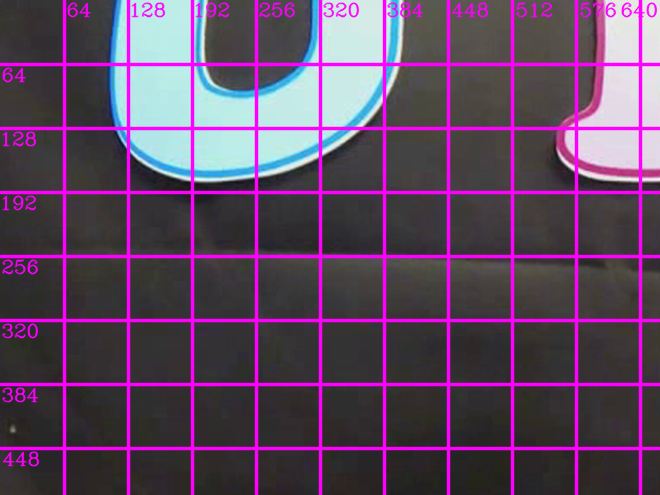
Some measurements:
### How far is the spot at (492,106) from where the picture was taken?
36.6 centimetres

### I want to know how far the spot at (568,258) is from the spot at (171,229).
32.6 centimetres

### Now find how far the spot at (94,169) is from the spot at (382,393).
35.9 centimetres

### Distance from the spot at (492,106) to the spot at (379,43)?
10.2 centimetres

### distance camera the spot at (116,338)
52.0 centimetres

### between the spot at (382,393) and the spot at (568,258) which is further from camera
the spot at (382,393)

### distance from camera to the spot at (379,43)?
39.1 centimetres

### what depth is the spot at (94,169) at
50.7 centimetres

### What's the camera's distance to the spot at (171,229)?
47.8 centimetres

